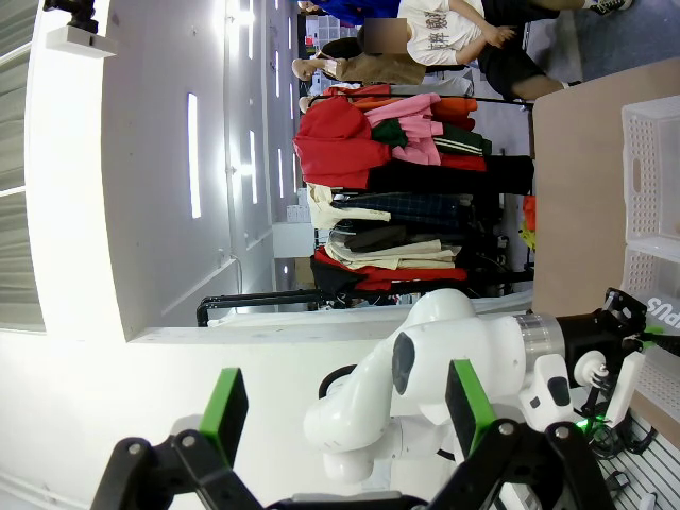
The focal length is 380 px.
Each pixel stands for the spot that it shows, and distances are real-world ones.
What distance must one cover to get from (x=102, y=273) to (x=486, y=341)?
2.006m

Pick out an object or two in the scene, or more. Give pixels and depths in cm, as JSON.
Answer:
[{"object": "clothes rack", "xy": [414, 202], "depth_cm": 183.0}]

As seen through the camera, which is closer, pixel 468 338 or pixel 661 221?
pixel 468 338

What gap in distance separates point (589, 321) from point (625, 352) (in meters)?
0.075

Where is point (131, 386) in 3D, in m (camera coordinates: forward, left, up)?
(1.907, 1.212, -0.721)

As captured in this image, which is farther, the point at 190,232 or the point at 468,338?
the point at 190,232

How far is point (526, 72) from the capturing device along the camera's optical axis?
1524 millimetres

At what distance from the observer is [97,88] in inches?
61.61

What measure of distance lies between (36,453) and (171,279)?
1.941 meters

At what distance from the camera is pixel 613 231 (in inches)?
23.36

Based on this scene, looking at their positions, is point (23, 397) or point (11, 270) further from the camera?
point (11, 270)

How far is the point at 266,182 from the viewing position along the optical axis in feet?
16.534

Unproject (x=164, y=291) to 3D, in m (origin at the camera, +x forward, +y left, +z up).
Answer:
(2.385, 1.187, -0.206)

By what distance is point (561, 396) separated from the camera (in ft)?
1.046

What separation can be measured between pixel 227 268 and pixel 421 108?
2.554 metres

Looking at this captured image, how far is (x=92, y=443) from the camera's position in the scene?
6.604 ft

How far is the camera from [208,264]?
3.177m

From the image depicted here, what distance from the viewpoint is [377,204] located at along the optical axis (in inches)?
71.98
